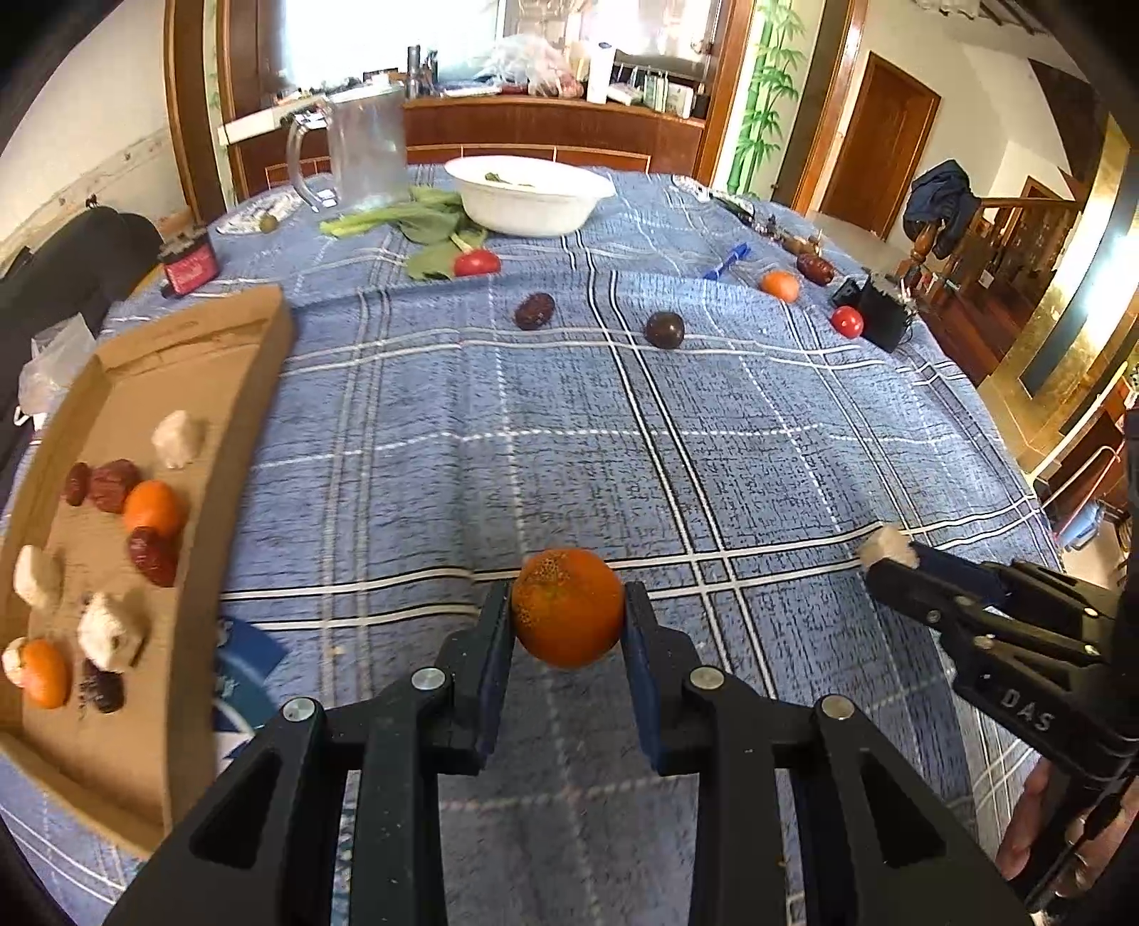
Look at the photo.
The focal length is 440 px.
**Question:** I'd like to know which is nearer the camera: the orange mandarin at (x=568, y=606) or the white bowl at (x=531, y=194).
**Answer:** the orange mandarin

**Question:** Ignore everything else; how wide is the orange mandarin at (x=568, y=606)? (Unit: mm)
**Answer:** 27 mm

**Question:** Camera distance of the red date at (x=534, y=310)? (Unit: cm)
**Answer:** 25.2 cm

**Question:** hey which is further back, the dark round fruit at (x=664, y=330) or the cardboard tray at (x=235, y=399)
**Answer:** the dark round fruit

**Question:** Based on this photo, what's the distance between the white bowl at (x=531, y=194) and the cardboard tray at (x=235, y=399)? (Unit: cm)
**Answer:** 25.3 cm

